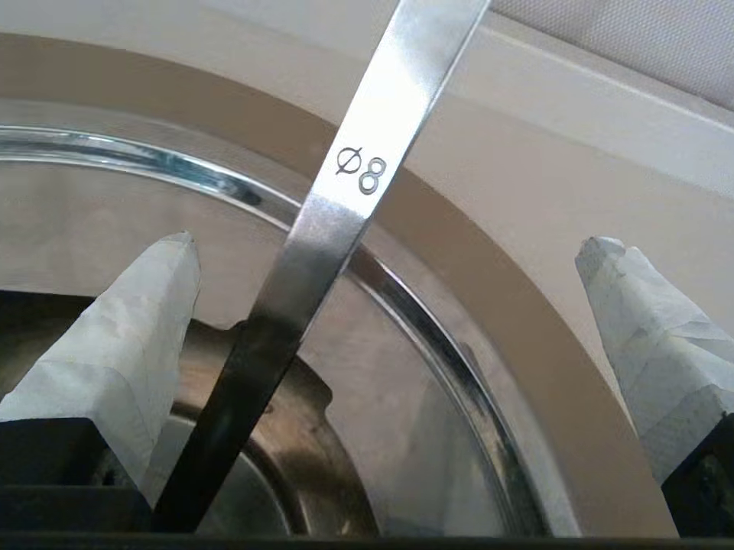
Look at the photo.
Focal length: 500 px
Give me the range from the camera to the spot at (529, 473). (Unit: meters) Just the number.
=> 0.14
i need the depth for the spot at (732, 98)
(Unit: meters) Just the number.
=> 0.26
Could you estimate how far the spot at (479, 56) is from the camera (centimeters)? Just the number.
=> 23
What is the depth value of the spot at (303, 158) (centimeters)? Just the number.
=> 18
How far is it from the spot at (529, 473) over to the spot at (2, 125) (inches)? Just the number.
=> 7
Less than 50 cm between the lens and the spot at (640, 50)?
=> yes
